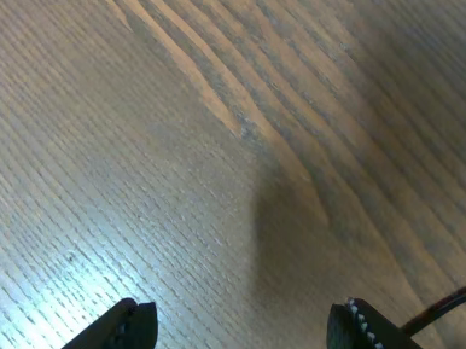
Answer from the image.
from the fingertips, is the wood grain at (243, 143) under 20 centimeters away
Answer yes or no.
Yes.
